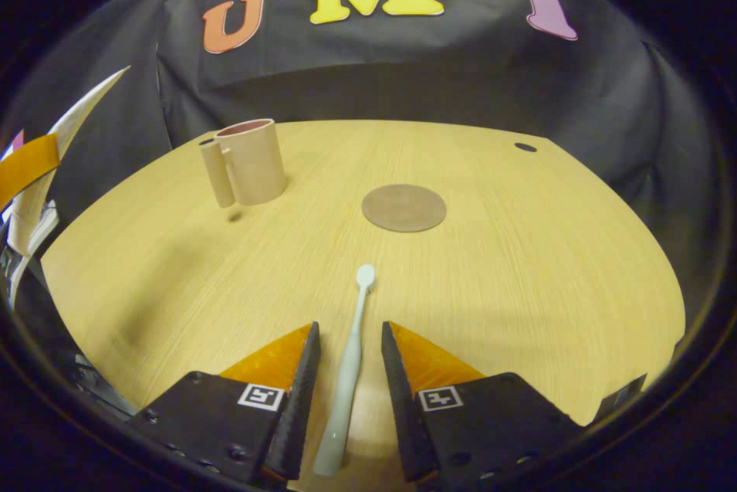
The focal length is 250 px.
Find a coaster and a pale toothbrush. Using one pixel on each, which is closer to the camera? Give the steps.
Coaster: at (403, 207), depth ≈ 26.8 cm
Pale toothbrush: at (347, 368), depth ≈ 12.2 cm
Depths: 12.2 < 26.8
Answer: pale toothbrush
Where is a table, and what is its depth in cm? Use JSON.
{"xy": [515, 283], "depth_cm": 16.9}
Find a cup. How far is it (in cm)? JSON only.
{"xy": [248, 161], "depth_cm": 25.5}
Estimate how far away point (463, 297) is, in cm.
16.7
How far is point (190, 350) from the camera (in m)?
0.132
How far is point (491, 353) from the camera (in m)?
0.125
